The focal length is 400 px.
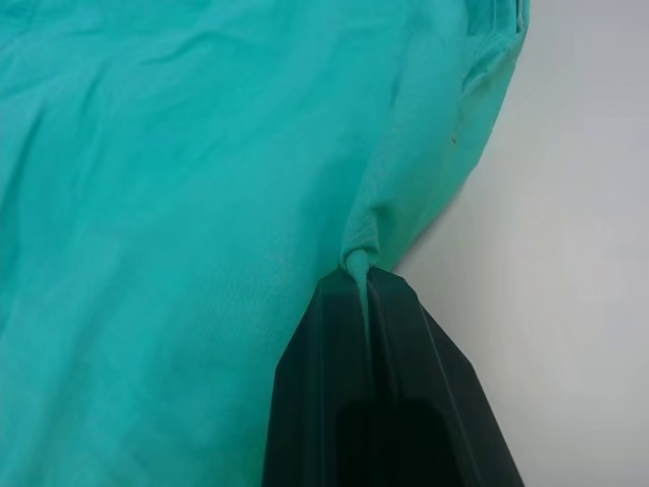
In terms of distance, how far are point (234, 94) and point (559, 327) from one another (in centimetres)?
14.5

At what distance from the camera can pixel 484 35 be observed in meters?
0.130

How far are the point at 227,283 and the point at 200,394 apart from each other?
0.030 m

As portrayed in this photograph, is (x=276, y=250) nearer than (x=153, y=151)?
Yes

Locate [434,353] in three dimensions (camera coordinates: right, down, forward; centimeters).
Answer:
(1.8, 1.7, 6.5)

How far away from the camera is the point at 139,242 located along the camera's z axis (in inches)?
5.55

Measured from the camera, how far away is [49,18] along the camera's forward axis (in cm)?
19.8

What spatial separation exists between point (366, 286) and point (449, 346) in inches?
0.79

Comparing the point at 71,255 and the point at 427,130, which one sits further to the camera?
the point at 71,255

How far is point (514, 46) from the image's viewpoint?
13.1 cm

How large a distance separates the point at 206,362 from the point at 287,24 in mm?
131

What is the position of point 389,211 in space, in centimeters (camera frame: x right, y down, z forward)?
(1.7, -0.9, 10.4)

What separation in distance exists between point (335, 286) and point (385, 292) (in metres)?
0.011

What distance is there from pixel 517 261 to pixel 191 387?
10.8cm

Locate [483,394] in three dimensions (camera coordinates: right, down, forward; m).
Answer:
(0.025, 0.023, 0.063)

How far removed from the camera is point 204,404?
0.103 metres

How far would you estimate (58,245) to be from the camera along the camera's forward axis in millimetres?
158

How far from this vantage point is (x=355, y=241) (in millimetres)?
93

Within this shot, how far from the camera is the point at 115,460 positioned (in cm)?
11.0

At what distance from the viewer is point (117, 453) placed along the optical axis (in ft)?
0.362
